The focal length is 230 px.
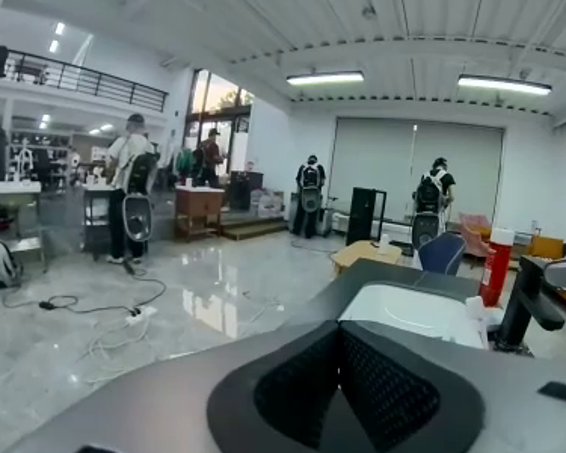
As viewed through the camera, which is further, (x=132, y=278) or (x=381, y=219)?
(x=381, y=219)

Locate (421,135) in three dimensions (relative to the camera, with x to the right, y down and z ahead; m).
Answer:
(2.568, -1.741, 3.558)

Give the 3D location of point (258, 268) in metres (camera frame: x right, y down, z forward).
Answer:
(-0.284, 0.480, 2.683)

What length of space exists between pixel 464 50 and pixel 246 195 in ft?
14.65

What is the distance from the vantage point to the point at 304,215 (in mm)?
4195

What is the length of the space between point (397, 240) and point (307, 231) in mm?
1737

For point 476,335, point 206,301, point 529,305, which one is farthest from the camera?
point 206,301

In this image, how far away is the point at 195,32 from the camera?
2.49 m

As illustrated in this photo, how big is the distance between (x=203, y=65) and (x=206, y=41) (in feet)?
1.27

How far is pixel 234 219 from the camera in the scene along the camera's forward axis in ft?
13.54

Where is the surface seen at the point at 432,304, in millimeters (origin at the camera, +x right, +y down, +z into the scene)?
(411, 233, 542)

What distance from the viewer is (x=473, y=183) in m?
3.17

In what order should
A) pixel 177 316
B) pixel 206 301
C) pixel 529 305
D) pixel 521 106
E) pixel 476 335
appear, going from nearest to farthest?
pixel 529 305
pixel 476 335
pixel 177 316
pixel 206 301
pixel 521 106

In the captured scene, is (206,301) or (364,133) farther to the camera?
(364,133)

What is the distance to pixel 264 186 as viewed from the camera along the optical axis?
5355mm

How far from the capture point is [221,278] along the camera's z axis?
231.2 cm

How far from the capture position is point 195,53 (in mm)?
2865

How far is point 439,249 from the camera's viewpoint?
1237mm

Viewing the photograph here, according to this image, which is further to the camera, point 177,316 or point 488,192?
point 488,192

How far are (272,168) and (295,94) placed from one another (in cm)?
171.3

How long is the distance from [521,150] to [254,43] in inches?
188.77

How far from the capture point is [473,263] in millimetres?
2879

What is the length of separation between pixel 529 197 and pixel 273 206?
16.703ft
